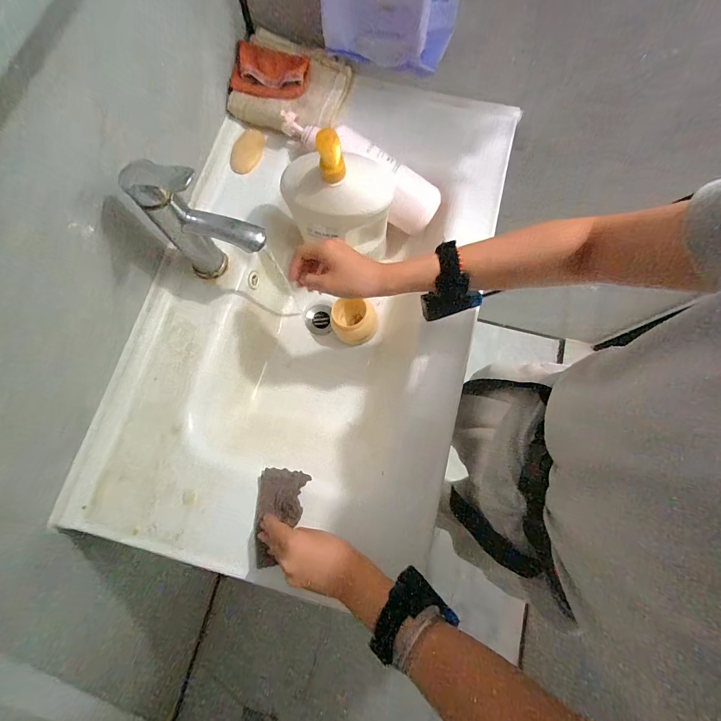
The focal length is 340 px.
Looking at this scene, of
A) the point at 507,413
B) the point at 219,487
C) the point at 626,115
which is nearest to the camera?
the point at 507,413

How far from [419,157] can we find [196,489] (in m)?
0.602

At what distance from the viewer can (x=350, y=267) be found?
0.380 meters

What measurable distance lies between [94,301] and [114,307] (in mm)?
23

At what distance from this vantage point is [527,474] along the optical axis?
352 millimetres

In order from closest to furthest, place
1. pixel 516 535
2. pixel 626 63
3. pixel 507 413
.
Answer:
pixel 516 535
pixel 507 413
pixel 626 63

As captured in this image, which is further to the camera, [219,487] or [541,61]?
[541,61]

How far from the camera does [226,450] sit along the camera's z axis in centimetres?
48.5

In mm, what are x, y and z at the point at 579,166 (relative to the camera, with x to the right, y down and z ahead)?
(433, -382, 681)

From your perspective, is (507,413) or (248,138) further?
(248,138)

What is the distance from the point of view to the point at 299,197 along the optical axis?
45.2cm

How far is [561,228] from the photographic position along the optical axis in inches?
13.05

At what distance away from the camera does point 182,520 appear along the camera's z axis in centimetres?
43.9

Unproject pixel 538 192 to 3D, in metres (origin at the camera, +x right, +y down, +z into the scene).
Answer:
(0.383, -0.363, 0.743)

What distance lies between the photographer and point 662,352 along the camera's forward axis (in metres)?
0.233

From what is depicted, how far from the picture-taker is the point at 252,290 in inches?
21.87

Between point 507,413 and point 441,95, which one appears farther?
point 441,95

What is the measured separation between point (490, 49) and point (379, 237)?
12.49 inches

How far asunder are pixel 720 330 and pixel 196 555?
0.531 m

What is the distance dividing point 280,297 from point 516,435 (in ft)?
1.387

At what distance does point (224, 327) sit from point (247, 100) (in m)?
0.364

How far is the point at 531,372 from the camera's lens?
0.453m

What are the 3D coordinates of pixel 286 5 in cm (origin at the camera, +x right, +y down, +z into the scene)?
(-10.9, -52.1, 50.6)
